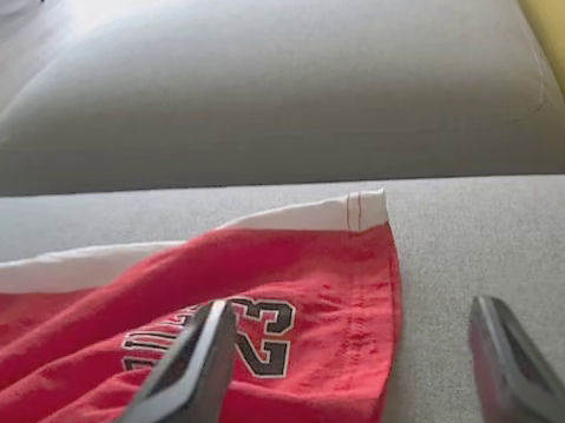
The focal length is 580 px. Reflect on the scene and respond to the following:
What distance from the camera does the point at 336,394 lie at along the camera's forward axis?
0.623 ft

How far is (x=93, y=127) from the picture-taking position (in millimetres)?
546

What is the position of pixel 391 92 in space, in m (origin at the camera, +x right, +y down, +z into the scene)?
(0.093, -0.101, 0.494)

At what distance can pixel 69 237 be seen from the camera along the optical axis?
34.5 cm

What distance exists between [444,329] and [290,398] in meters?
0.08

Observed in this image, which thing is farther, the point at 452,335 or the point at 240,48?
the point at 240,48

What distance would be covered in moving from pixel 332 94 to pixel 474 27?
17.3 centimetres

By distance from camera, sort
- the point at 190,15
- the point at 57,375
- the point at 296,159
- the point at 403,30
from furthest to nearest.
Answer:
the point at 190,15 → the point at 403,30 → the point at 296,159 → the point at 57,375

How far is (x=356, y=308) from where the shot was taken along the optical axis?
0.756 feet

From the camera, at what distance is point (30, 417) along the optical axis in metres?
0.20

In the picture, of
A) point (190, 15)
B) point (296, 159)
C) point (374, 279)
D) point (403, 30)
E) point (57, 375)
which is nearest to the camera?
point (57, 375)

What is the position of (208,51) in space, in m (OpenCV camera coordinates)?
(-0.071, -0.158, 0.589)

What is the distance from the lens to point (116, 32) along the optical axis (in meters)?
0.68

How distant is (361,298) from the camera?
236 mm

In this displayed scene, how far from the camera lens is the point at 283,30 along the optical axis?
0.60 meters

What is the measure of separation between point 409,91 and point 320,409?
14.21 inches

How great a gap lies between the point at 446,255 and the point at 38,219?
0.25 meters

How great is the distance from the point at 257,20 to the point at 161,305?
18.10 inches

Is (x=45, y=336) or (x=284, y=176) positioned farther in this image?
(x=284, y=176)

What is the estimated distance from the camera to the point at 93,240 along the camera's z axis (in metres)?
0.34

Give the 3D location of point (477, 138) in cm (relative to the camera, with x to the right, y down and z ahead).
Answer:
(16.1, -6.0, 47.2)

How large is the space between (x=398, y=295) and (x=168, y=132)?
34.1 centimetres

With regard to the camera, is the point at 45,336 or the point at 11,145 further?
the point at 11,145
